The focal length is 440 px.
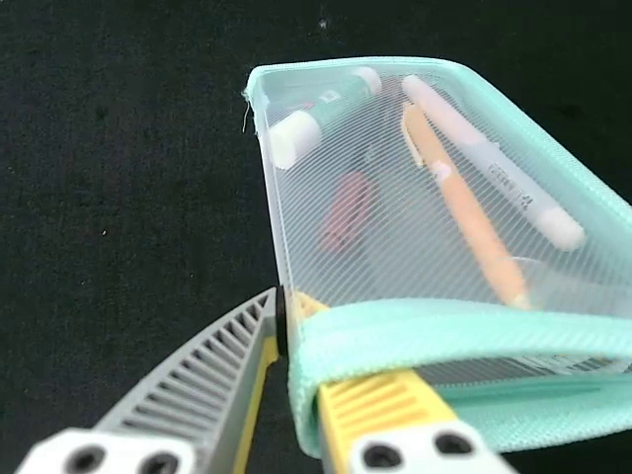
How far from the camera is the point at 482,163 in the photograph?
0.715 ft

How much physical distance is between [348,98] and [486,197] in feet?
0.328

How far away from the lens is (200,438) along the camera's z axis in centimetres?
7.8

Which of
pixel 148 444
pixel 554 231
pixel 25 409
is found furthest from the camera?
pixel 25 409

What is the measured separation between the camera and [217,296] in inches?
9.88

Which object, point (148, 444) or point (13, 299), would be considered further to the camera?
point (13, 299)

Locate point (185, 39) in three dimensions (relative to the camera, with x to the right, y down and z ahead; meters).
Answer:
(-0.085, -0.129, 0.291)

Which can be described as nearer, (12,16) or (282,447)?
(282,447)

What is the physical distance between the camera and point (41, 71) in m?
0.285

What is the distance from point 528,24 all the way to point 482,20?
0.101 feet

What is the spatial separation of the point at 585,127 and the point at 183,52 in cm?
25.8

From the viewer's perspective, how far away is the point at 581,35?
294 millimetres

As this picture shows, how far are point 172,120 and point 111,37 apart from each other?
0.074 metres

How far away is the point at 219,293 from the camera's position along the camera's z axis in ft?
0.825

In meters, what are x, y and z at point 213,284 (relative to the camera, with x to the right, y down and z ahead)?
(-0.058, 0.027, 0.252)

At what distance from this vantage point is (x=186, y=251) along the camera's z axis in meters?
0.257

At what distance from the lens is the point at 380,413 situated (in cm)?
8.2

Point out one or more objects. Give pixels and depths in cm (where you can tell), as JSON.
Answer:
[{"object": "long orange pen", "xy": [474, 222], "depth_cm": 20.1}, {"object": "green band", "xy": [321, 113]}, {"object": "white marker", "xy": [494, 178], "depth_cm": 21.2}]
